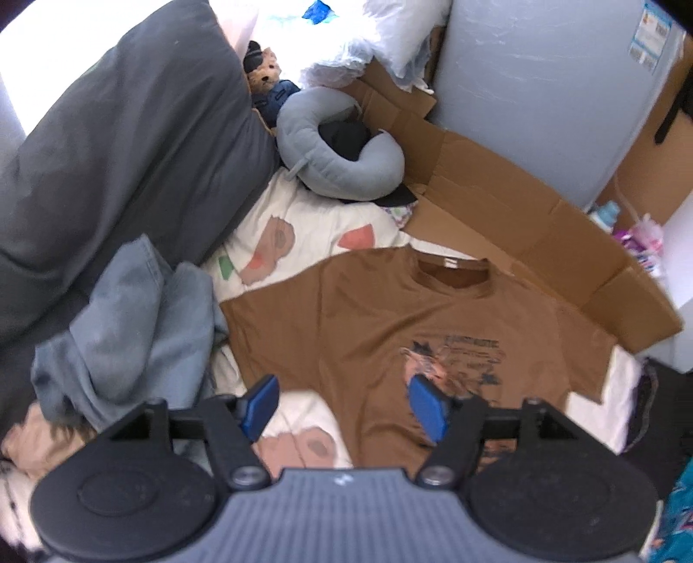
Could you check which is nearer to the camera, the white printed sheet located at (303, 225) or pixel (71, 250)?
Pixel (71, 250).
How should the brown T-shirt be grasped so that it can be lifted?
Pinch a fold of fabric gently
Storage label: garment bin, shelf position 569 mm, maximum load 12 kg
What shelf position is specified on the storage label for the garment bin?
569 mm
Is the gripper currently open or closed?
Open
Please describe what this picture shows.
A gripper with blue-tipped fingers is positioned above a brown T-shirt spread on a patterned white cloth, surrounded by a denim item, a grey neck pillow, a teddy bear, a large dark grey cushion and cardboard.
